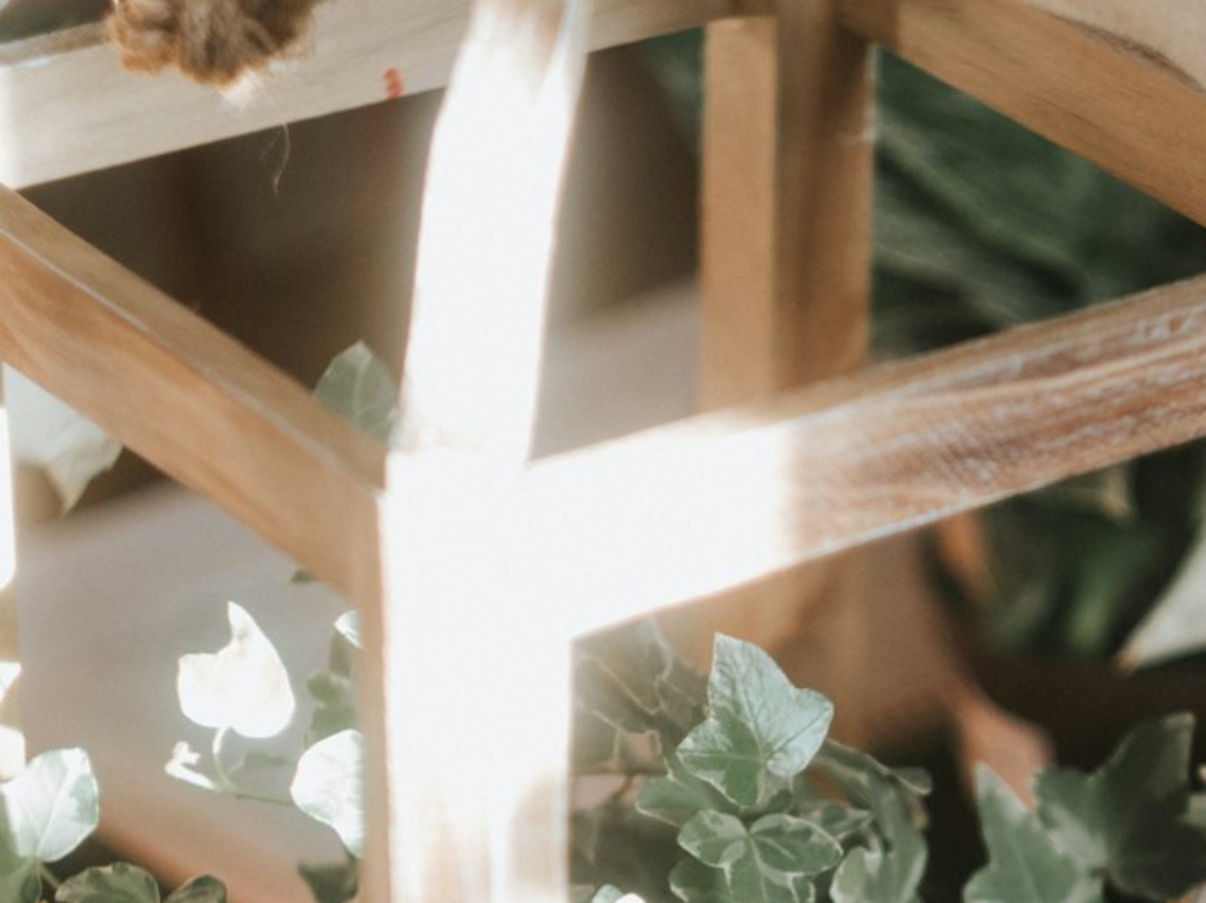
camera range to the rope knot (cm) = 93.0
